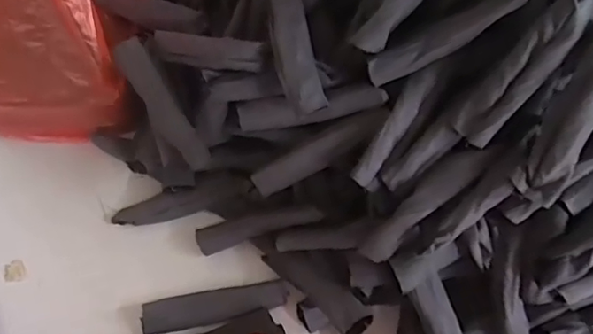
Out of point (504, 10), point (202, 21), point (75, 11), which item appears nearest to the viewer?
point (504, 10)

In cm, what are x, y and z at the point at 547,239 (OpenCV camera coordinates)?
(21.9, 6.3, 50.2)

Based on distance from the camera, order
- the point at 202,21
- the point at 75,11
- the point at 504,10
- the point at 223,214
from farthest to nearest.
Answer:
1. the point at 223,214
2. the point at 202,21
3. the point at 75,11
4. the point at 504,10

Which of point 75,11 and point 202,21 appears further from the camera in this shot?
point 202,21

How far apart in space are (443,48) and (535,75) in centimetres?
7.4

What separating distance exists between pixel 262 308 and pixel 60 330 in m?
0.215

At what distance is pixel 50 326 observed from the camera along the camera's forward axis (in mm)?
590

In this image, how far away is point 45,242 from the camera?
2.055 feet

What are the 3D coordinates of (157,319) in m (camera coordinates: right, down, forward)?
(-0.149, 0.162, 0.597)

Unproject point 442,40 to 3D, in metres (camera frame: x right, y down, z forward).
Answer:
(0.121, -0.105, 0.474)

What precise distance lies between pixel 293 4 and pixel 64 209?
35.3 cm

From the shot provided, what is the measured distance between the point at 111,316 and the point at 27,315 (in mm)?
89

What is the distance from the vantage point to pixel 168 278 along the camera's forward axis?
0.612 metres

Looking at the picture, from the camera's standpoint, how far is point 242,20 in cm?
55.7

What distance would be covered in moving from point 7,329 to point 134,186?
0.654 feet

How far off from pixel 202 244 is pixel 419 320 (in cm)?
24.1

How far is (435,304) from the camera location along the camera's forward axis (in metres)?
0.538

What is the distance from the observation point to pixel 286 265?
1.958 feet

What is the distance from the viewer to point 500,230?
0.511 metres

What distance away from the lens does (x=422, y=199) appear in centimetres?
50.6

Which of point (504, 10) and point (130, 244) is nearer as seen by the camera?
point (504, 10)

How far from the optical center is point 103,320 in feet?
1.958

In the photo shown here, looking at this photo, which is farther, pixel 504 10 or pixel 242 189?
pixel 242 189
